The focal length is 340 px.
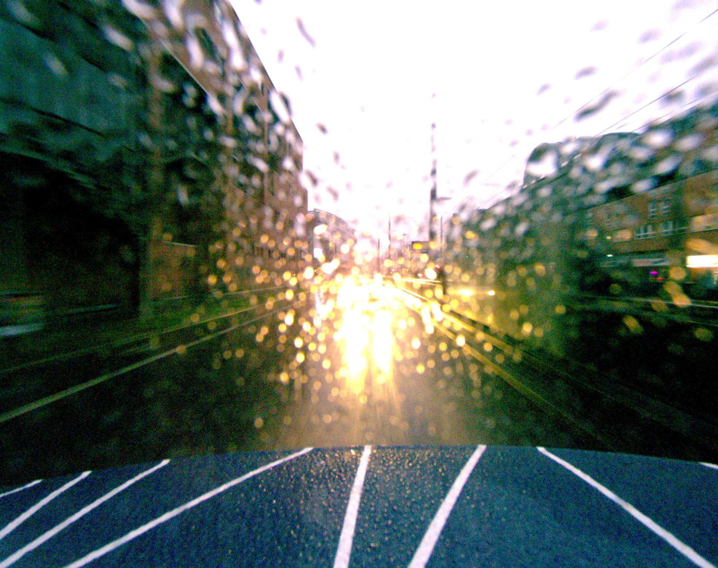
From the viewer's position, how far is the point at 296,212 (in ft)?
148

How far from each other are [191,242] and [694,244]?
1915 inches

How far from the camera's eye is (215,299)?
72.1ft

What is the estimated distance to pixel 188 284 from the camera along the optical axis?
2095 centimetres

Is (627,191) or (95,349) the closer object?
(627,191)

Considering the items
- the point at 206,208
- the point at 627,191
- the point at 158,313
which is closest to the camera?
the point at 627,191

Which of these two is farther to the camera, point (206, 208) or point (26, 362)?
point (206, 208)

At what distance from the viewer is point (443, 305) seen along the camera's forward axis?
13.6 meters

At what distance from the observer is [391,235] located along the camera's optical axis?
1784 inches

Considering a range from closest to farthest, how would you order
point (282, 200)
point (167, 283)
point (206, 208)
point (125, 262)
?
point (125, 262)
point (167, 283)
point (206, 208)
point (282, 200)

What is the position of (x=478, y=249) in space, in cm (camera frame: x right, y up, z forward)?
(294, 83, 811)

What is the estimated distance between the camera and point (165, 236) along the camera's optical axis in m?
18.8

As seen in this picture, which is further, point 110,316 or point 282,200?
point 282,200

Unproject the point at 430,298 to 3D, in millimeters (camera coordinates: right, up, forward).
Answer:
(2996, -566, 13818)

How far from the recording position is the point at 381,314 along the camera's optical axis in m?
17.7

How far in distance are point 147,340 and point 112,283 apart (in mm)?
7563

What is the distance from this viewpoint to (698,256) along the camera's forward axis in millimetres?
33597

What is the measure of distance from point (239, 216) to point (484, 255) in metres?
22.6

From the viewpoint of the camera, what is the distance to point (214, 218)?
24243 mm

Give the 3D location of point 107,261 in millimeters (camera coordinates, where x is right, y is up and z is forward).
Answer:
(-10728, 988, 14789)

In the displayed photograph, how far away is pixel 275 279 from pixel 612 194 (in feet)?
109

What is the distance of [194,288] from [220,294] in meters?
2.32

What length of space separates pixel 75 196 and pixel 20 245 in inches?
91.3
